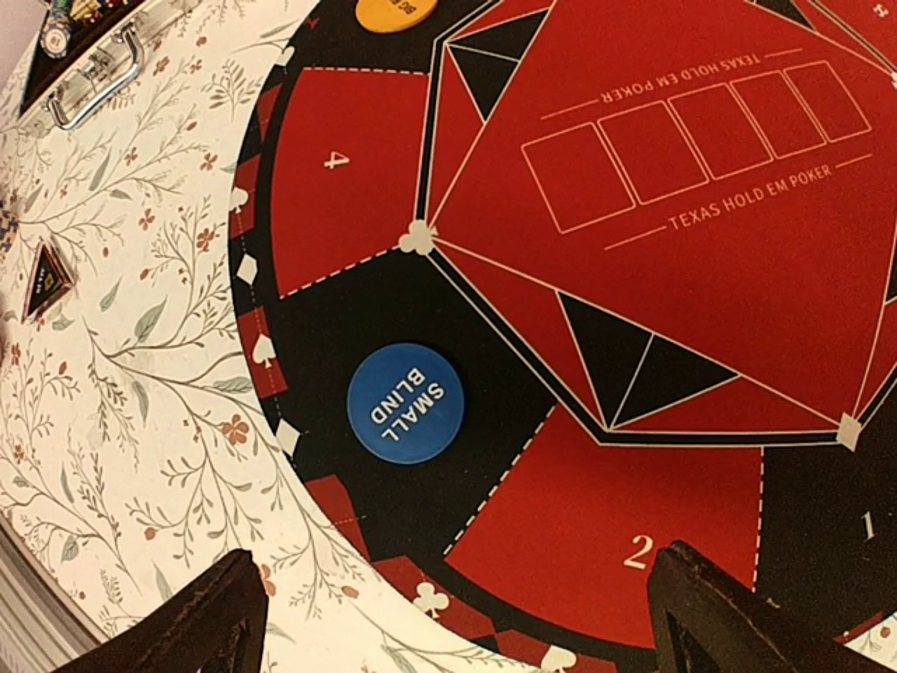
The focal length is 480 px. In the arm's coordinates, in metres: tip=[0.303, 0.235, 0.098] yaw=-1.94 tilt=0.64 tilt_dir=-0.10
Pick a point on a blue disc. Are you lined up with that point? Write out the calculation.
Blue disc: at (407, 393)
Spot straight below the gripper: (501, 505)
Error right in the picture ≈ -0.036 m
Error up in the picture ≈ 0.046 m
Picture right, in the arm's axes = (cos(yaw), sin(yaw)) = (cos(-1.94), sin(-1.94)) = (-0.361, -0.933)
Picture up, in the arm's axes = (-sin(yaw), cos(yaw)) = (0.933, -0.361)
Move = error right · picture right + error up · picture up = -0.036 · (-0.361, -0.933) + 0.046 · (0.933, -0.361) = (0.056, 0.017) m
New position = tip + move = (0.303, 0.235) + (0.056, 0.017) = (0.359, 0.252) m
Length of the move = √(0.056² + 0.017²) = 0.059 m
Lined up (within 0.02 m)? 0.059 ≥ 0.02, so no
